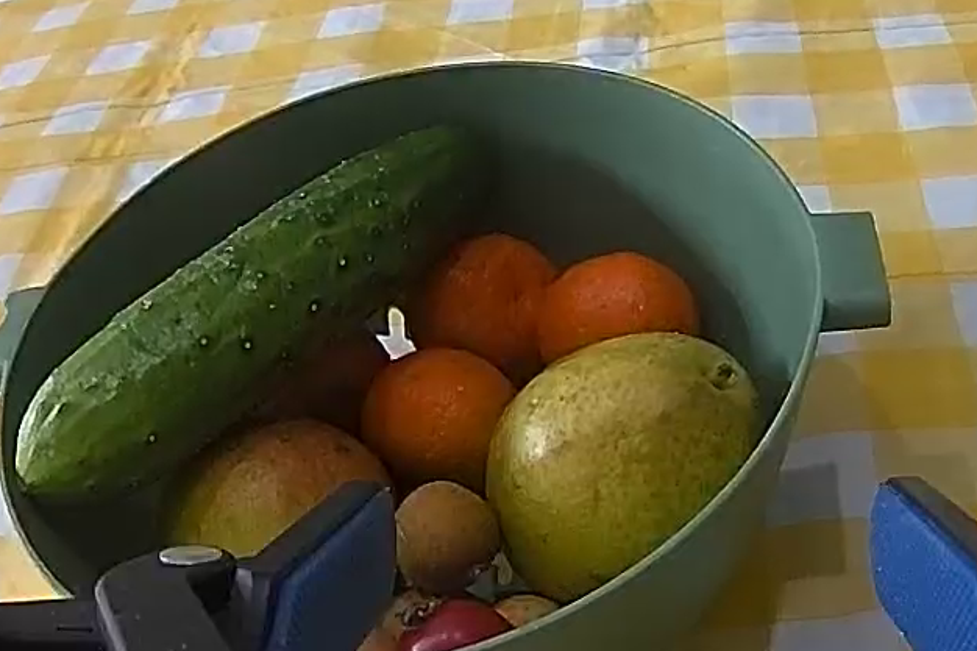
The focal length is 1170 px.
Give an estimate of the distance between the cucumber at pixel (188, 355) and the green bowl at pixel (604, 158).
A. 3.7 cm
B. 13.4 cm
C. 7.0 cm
B

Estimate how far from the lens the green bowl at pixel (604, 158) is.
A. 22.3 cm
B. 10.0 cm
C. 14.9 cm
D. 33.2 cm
D

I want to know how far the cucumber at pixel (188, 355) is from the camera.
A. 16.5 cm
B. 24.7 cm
B

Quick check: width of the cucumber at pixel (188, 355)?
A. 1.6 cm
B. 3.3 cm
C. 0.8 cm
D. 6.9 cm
B

